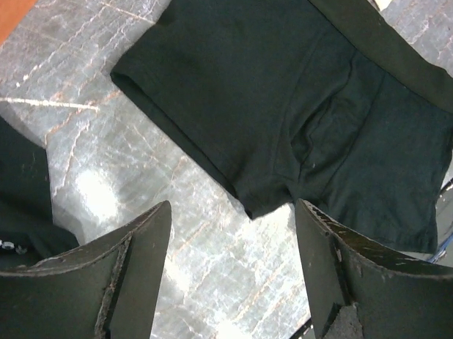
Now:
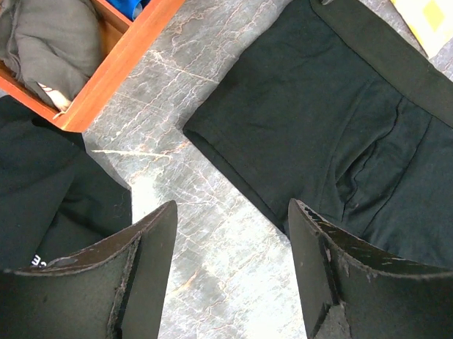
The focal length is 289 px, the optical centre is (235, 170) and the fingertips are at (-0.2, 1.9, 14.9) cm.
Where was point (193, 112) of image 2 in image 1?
[122, 56]
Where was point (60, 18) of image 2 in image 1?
out of view
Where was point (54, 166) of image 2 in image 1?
out of view
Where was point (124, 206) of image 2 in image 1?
[37, 166]
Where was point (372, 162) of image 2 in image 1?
[327, 118]
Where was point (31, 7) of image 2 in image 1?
out of view
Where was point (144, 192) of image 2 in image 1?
[65, 152]
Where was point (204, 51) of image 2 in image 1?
out of view
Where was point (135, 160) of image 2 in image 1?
[52, 112]
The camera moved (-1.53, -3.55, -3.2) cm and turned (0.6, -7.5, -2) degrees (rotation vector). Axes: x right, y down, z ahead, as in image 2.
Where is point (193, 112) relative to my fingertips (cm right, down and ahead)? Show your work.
In image 1: (122, 56)
Lens distortion: small
Corrected for the turn = (122, 56) rotated by (-0.6, 7.5, 2) degrees = (168, 61)
Shift in y = 61 - 112 = -51 px
Pixels from centre = 61 - 170 = -109 px
Depth = (focal length · move down - pixels from centre · move ahead) / shift = (289 · (-3.55) - (-109) · (-3.2)) / (-51) = (-1025.95 - 348.8) / (-51) = -1374.75 / (-51) = 27.0 cm
Right of the camera = (x - centre x) · depth / focal length = (193 - 235) · 27.0 / 289 = -3.9 cm
Down from the camera = (y - centre y) · depth / focal length = (112 - 170) · 27.0 / 289 = -5.4 cm
From the fingertips = (right, down, depth) - fingertips = (-3.9, -5.4, 27.0) - (-0.2, 1.9, 14.9) = (-3.7, -7.3, 12.1) cm
Between the fingers? no
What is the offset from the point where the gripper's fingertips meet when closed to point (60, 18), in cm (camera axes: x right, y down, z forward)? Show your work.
In image 1: out of view, so can't triangulate
Estimated depth ≈ 19.1 cm
Right of the camera ≈ -11.8 cm
Down from the camera ≈ -10.3 cm
From the fingertips = (right, down, depth) - fingertips = (-11.8, -10.3, 19.1) - (-0.2, 1.9, 14.9) = (-11.6, -12.2, 4.2) cm
Between the fingers? no
